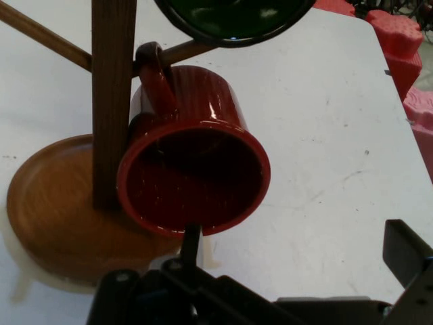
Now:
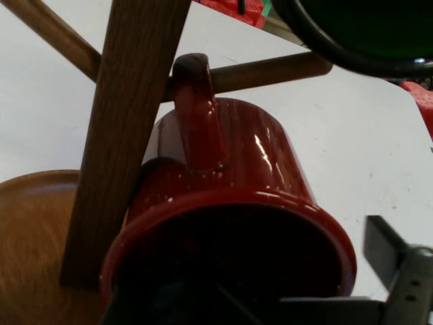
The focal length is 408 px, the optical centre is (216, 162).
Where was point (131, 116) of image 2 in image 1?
[116, 89]
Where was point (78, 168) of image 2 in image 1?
[91, 132]
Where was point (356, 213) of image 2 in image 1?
[313, 134]
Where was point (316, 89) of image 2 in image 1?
[280, 35]
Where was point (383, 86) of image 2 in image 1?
[344, 20]
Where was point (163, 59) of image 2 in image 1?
[127, 52]
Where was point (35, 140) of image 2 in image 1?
[53, 118]
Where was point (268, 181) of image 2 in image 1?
[204, 115]
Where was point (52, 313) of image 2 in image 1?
[92, 225]
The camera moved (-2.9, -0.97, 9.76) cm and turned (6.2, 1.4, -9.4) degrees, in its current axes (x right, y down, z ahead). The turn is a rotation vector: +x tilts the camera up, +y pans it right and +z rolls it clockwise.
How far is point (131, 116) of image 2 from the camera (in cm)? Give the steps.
Same point in image 1: (116, 89)
Lens distortion: small
Without the rotation = (116, 89) rotated by (-6.2, -1.4, 9.4) degrees = (117, 117)
Parallax in x = 117 - 131 = -14 px
Pixels from centre = 117 - 216 = -99 px
Depth = (focal length * move right - pixels from centre * move ahead) / parallax = (408 * (-2.9) - (-99) * 9.76) / (-14) = (-1183.2 - (-966.24)) / (-14) = -216.96 / (-14) = 15.5 cm
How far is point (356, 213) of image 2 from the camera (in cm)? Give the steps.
Same point in image 1: (313, 134)
Lens distortion: small
Without the rotation = (313, 134) rotated by (-6.2, -1.4, 9.4) degrees = (302, 193)
Parallax in x = 302 - 356 = -54 px
Pixels from centre = 302 - 216 = 86 px
Depth = (focal length * move right - pixels from centre * move ahead) / parallax = (408 * (-2.9) - 86 * 9.76) / (-54) = (-1183.2 - 839.36) / (-54) = -2022.56 / (-54) = 37.5 cm
